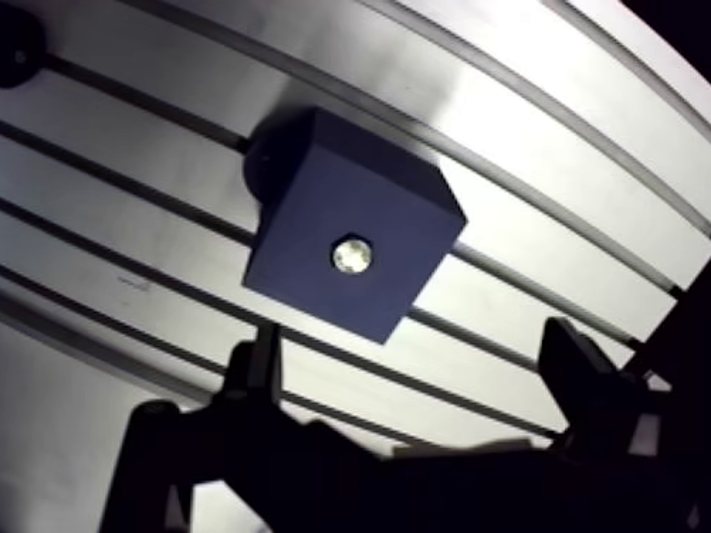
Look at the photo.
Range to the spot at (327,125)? 24.6 centimeters
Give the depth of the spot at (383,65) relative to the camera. 26.3 centimeters
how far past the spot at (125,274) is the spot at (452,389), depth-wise 5.4 centimeters
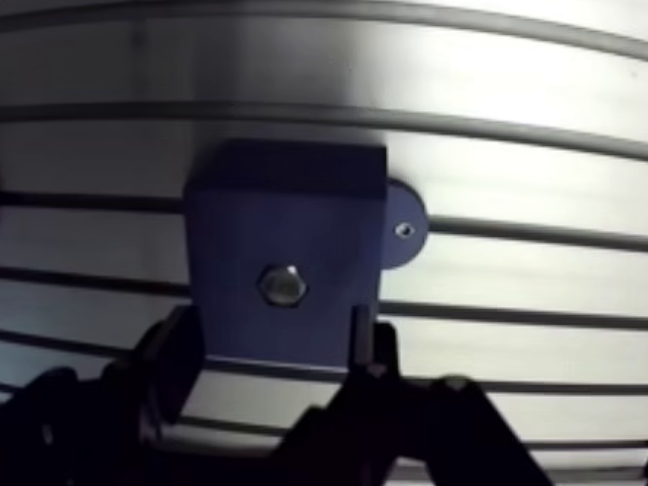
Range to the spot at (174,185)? 27.6 centimeters
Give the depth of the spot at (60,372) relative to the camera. 13.1 centimeters
